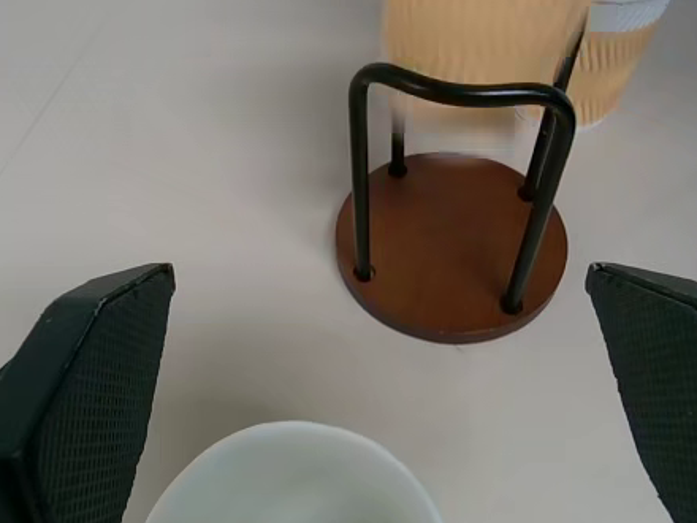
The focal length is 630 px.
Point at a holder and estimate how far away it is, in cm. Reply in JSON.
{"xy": [450, 214], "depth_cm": 29.3}
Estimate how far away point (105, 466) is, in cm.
7.4
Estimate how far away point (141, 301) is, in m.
0.089
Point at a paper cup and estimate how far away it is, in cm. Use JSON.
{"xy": [292, 519], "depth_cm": 19.9}
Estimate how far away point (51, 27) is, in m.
0.427
